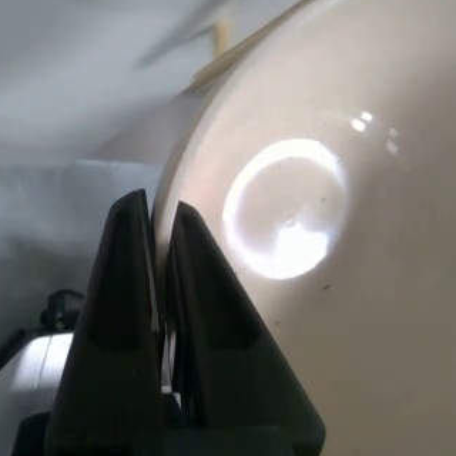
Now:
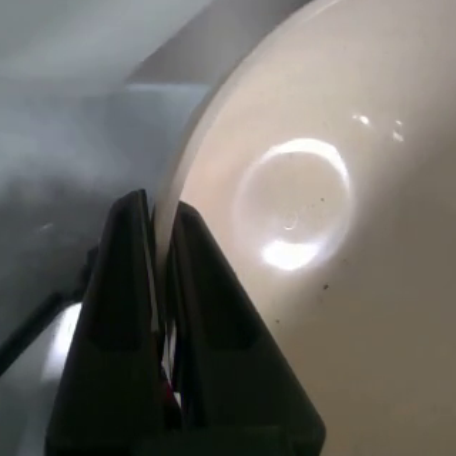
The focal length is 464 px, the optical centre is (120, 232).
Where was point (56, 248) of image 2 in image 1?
[13, 297]
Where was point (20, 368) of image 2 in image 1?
out of view
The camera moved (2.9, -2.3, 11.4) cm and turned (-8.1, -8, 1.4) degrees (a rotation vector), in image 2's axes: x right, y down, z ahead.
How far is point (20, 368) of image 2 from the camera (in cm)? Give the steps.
Same point in image 1: out of view, so can't triangulate
Depth ~ 48.2 cm
